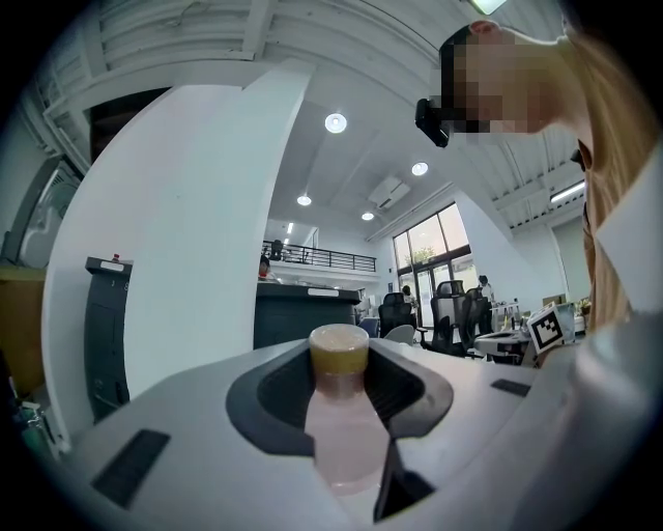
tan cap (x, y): (339, 347)
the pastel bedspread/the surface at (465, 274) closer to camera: Not visible
